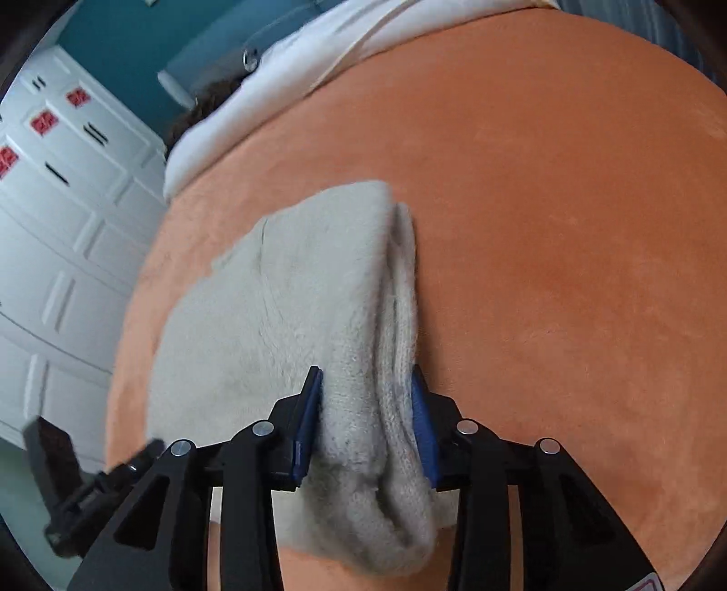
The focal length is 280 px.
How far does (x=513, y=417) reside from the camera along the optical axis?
0.371 ft

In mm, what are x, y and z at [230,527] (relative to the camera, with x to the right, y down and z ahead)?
(-28, 47, 40)

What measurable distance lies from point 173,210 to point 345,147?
716mm

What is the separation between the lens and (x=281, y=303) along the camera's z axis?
7.03 inches

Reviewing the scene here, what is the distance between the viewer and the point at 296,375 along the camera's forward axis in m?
0.14

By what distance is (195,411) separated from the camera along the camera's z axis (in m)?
0.19

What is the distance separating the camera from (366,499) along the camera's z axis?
3.41 inches

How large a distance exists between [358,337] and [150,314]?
1.460 ft

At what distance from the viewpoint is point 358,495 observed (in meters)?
0.09

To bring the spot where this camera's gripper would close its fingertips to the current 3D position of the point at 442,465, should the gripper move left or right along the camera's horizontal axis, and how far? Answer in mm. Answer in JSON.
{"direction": "right", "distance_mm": 21}

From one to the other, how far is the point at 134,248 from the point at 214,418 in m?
1.68

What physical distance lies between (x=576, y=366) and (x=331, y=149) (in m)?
0.32

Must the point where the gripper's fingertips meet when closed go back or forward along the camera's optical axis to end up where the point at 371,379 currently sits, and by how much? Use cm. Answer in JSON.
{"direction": "back", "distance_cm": 2.1}

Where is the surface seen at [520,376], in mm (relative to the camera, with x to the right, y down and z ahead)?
(77, 35, 119)

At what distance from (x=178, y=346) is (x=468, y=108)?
15.06 inches

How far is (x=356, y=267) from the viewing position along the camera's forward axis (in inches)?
5.57

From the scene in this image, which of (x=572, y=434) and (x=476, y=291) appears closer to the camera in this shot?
(x=572, y=434)

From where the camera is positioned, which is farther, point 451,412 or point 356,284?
point 356,284

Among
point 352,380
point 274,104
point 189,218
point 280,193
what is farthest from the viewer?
point 274,104

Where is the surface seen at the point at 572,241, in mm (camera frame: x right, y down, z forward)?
(121, -37, 126)

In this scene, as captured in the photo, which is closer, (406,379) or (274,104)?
(406,379)

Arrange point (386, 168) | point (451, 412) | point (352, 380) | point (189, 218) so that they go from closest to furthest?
1. point (451, 412)
2. point (352, 380)
3. point (386, 168)
4. point (189, 218)

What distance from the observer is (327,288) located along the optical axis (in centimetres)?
14.9

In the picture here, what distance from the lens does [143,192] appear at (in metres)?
1.33

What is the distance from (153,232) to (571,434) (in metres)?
1.98

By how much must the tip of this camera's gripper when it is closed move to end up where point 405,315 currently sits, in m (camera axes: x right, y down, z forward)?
(0.019, -0.032, 0.001)

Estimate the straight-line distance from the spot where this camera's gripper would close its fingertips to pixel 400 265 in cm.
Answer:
6.4
